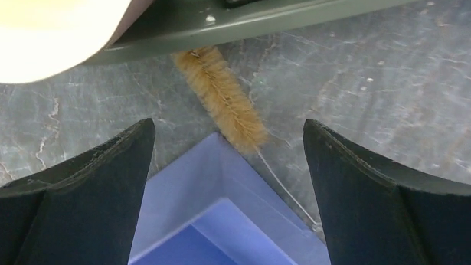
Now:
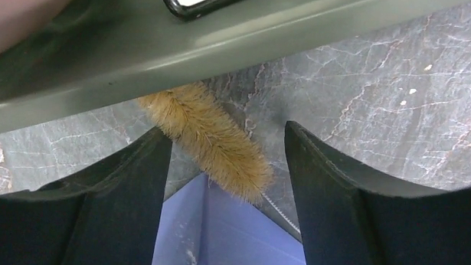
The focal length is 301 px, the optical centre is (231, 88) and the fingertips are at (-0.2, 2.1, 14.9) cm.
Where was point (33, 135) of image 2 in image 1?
[85, 93]
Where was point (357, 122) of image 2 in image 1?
[330, 100]
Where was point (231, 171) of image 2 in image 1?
[238, 131]
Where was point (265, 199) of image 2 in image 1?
[261, 159]
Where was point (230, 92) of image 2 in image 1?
[241, 70]
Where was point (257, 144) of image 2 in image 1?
[257, 112]
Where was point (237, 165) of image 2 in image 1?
[242, 126]
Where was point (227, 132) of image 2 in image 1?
[237, 97]
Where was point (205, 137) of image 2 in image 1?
[222, 100]
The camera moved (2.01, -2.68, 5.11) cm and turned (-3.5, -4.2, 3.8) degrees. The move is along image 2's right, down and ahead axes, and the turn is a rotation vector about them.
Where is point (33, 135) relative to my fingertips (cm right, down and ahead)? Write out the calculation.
Match in image 1: (85, 93)
Lens distortion: small
Corrected for the turn = (85, 93) rotated by (3.5, 4.2, -3.8) degrees = (111, 83)
Parallax in x = 111 - 33 = 78 px
Pixels from centre = 111 - 231 = -120 px
Depth = (focal length * move right - pixels from centre * move ahead) / parallax = (301 * 2.01 - (-120) * 5.11) / 78 = (605.01 - (-613.2)) / 78 = 1218.21 / 78 = 15.6 cm
Right of the camera = (x - centre x) * depth / focal length = (33 - 231) * 15.6 / 301 = -10.3 cm
Down from the camera = (y - centre y) * depth / focal length = (135 - 88) * 15.6 / 301 = 2.4 cm
Offset = (right, down, depth) - fingertips = (-10.3, 2.4, 15.6) - (-0.2, 2.1, 14.9) = (-10.1, 0.3, 0.7) cm
Would closing now pinch that exact spot? no
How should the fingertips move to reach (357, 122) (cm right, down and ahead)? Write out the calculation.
Match in image 1: (330, 100)
Lens distortion: small
Corrected for the turn = (330, 100) rotated by (3.5, 4.2, -3.8) degrees = (355, 74)
Parallax in y = 74 - 122 = -48 px
Pixels from centre = 74 - 88 = -14 px
Depth = (focal length * move down - pixels from centre * move ahead) / parallax = (301 * (-2.68) - (-14) * 5.11) / (-48) = (-806.68 - (-71.54)) / (-48) = -735.14 / (-48) = 15.3 cm
Right of the camera = (x - centre x) * depth / focal length = (357 - 231) * 15.3 / 301 = 6.4 cm
Down from the camera = (y - centre y) * depth / focal length = (122 - 88) * 15.3 / 301 = 1.7 cm
Offset = (right, down, depth) - fingertips = (6.4, 1.7, 15.3) - (-0.2, 2.1, 14.9) = (6.6, -0.4, 0.4) cm
Would closing now pinch that exact spot? no
